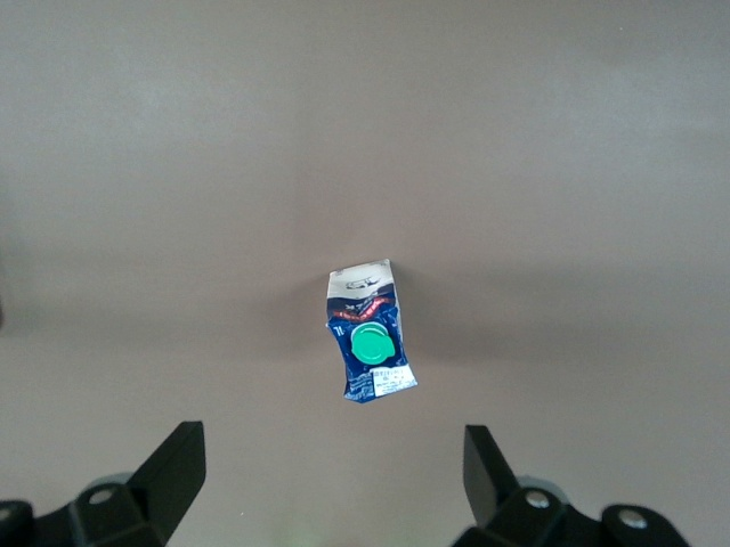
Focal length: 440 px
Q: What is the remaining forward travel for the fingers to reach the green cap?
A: Approx. 19.2 centimetres
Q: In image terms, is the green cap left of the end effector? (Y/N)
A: N
